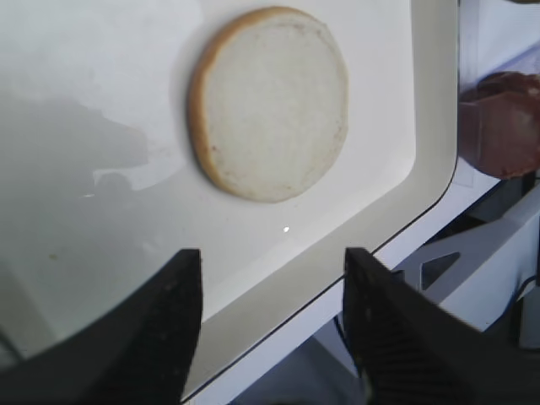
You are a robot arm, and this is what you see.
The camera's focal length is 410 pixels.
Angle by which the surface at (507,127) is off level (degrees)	89
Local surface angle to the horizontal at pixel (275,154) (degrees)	3
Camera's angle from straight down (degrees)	44
